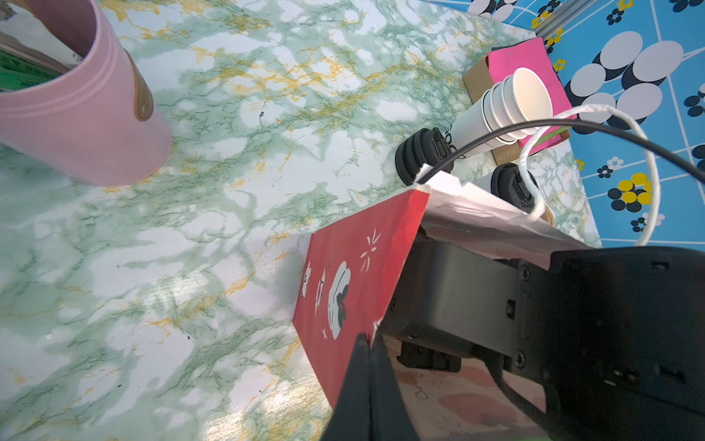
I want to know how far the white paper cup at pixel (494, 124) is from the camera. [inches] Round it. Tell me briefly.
Maybe 14 inches.
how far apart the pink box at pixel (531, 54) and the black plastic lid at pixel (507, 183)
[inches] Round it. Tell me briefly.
About 16 inches, straight-line.
